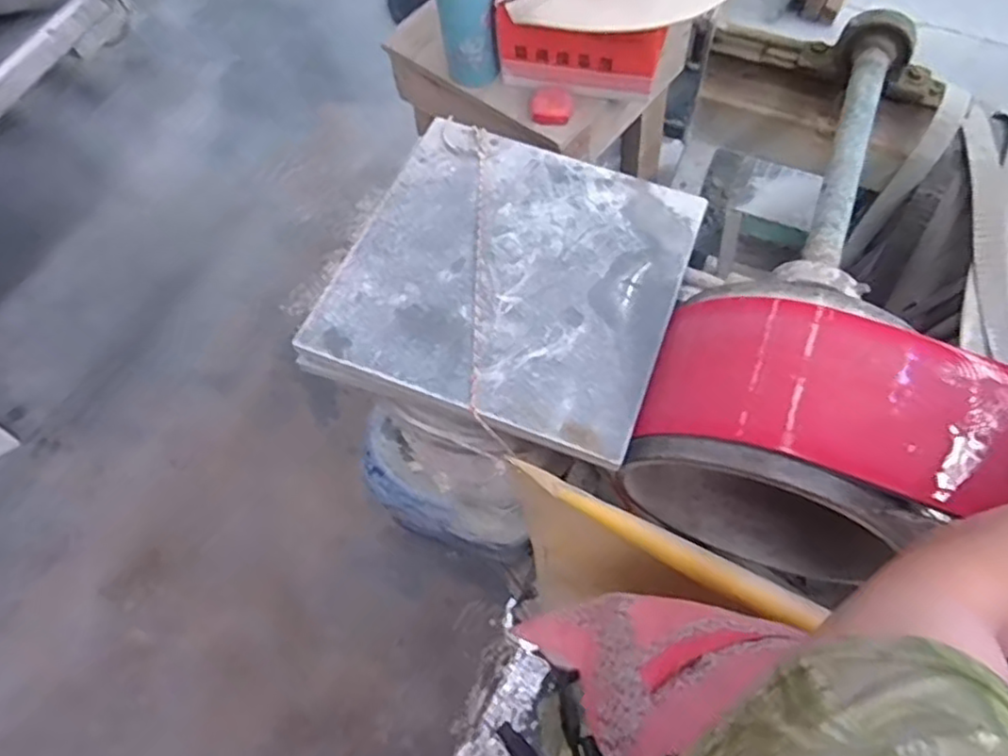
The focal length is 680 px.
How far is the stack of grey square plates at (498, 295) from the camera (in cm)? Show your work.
Edge pixels: (344, 256), (657, 358)
True size ≈ 32.6 cm
Apparent size = √((657 - 344)² + (358 - 256)²) = 329 px
Depth = focal length × true size / apparent size = 680 × 32.6 / 329 = 67.4 cm
